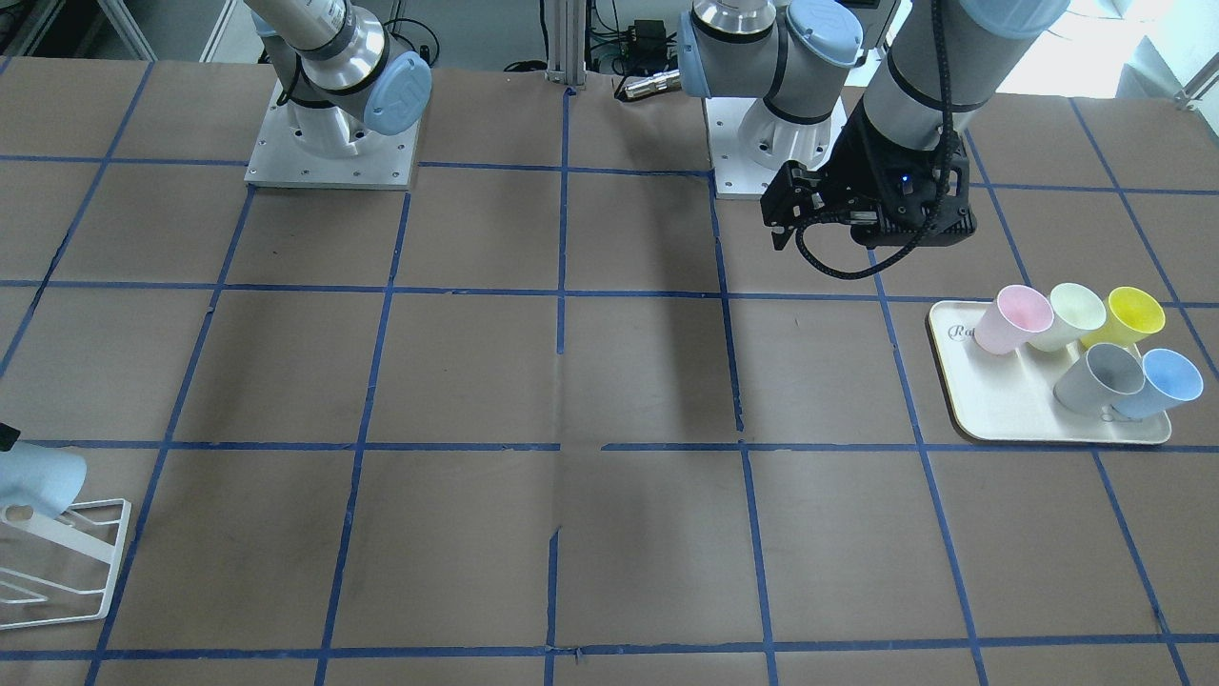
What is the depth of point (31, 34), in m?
2.28
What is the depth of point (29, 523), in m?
0.64
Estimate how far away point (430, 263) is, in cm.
98.7
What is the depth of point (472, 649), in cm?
73.2
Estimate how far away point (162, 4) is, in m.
2.55
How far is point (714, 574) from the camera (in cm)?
78.3
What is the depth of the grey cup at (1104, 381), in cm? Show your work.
Opposite edges: (1079, 410), (1129, 352)
True size ≈ 9.8 cm
Size in pixels = sqrt((1129 - 1079)^2 + (410 - 352)^2) = 77 px
Focal length ≈ 660 px
Depth = focal length * true size / size in pixels = 660 * 9.8 / 77 = 84.0 cm
